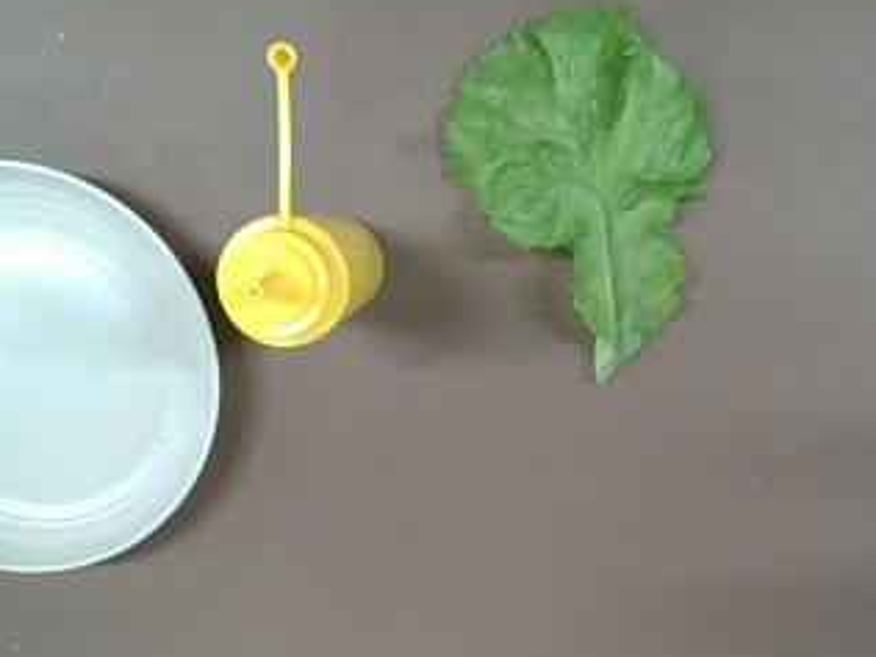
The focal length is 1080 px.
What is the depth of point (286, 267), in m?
0.372
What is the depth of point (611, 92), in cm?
49.4
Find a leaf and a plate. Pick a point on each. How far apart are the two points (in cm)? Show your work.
Leaf: pixel (577, 142), depth: about 49.7 cm
Plate: pixel (12, 356), depth: about 52.6 cm
Difference in the image plane: about 29.3 cm
Depth difference = 52.6 - 49.7 = 2.9 cm
Total distance = sqrt(difference in the image plane^2 + depth difference^2) = sqrt(29.3^2 + 2.9^2) = 29.4 cm
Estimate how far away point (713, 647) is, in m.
0.566
